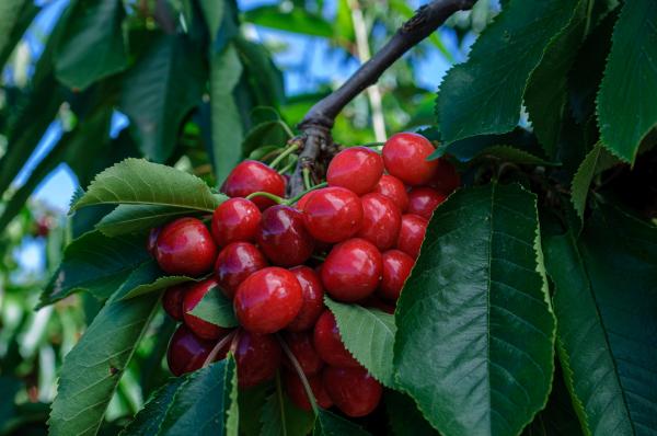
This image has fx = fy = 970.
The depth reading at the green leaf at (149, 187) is 37.2 centimetres.
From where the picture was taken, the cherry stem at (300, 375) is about 35.5 centimetres away.
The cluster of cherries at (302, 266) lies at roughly 36.5 centimetres from the camera.
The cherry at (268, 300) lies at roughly 33.7 centimetres from the camera.
